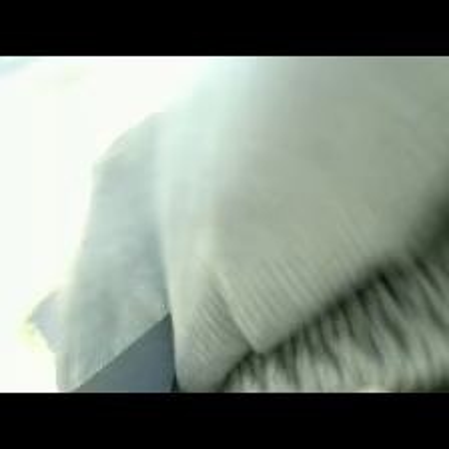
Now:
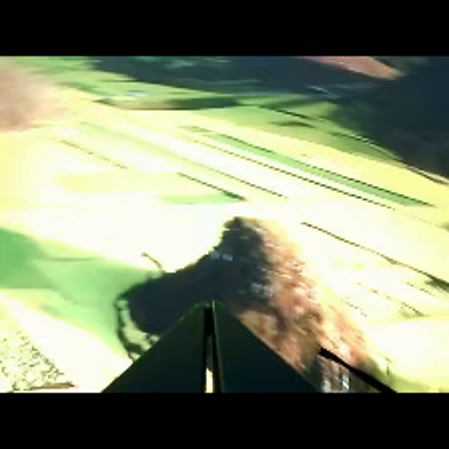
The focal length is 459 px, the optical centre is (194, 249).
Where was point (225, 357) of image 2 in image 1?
on the gripper
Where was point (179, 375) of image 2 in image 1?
on the gripper
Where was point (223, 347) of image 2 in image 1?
on the gripper
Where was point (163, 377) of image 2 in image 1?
on the gripper
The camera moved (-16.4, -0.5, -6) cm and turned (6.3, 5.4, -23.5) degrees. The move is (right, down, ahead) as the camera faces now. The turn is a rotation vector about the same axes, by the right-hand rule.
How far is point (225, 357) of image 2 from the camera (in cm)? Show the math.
Same point in image 1: it moves with the camera, so can't triangulate
Estimated depth ≈ 12.2 cm
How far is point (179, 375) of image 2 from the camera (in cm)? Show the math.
Same point in image 1: it moves with the camera, so can't triangulate
Estimated depth ≈ 11.0 cm
